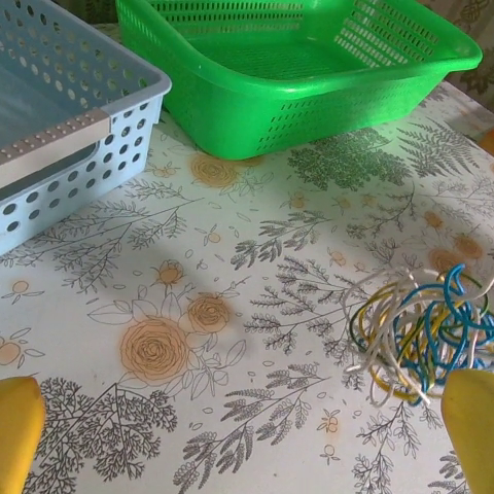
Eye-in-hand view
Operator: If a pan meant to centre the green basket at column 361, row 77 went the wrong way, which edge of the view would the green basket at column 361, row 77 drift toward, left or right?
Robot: right
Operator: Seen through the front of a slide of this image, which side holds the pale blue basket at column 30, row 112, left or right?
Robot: left
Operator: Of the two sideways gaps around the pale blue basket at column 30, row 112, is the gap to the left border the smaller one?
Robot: yes
